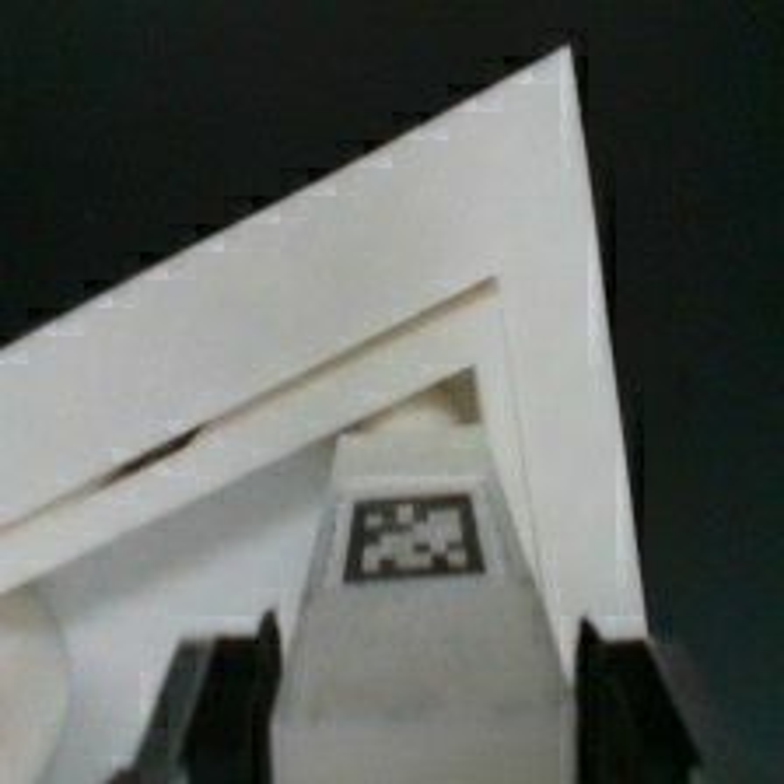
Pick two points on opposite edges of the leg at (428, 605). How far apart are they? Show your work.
Real size ≈ 2.9 cm
Opposite edges: (302, 605), (540, 605)
Size in the image = 540 − 302 = 238 px
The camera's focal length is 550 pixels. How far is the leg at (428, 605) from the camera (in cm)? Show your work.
Depth = focal length × real size ÷ size in the image = 550 × 2.9 ÷ 238 = 6.7 cm
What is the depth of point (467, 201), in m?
0.114
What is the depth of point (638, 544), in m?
0.148
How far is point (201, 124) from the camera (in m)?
0.138
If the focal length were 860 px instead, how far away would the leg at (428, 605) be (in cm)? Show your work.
Depth = focal length × real size ÷ size in the image = 860 × 2.9 ÷ 238 = 10.5 cm
